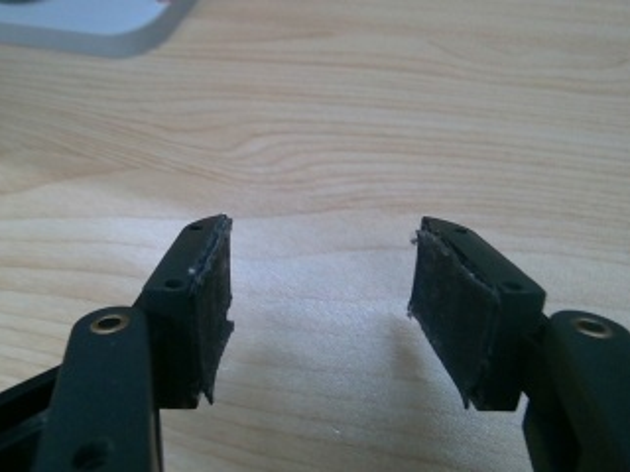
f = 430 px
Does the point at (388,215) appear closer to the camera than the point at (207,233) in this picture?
No.
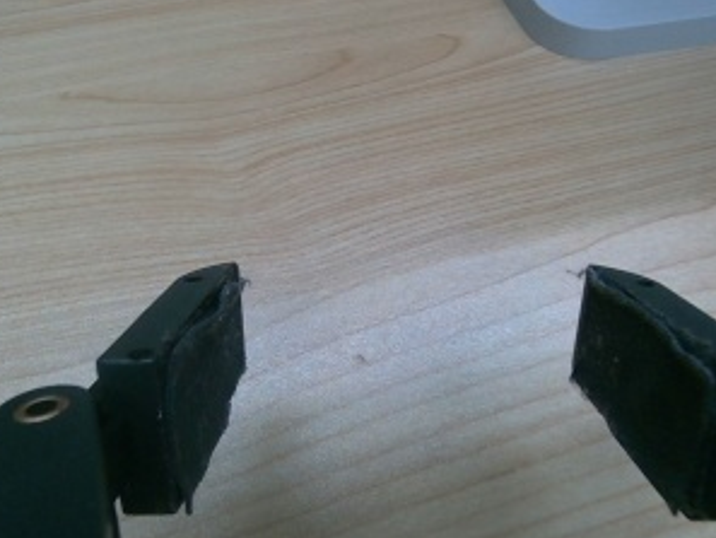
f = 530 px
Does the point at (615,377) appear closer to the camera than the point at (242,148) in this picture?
Yes.
